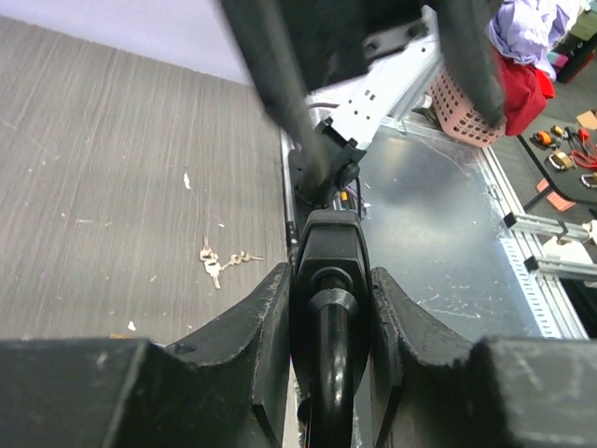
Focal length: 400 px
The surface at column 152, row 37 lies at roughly 748 mm from the camera.
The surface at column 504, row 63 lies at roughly 807 mm from the camera.
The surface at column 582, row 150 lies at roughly 1291 mm from the camera.
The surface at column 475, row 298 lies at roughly 679 mm from the camera.
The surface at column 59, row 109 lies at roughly 616 mm from the camera.
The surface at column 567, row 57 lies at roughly 4098 mm from the camera.
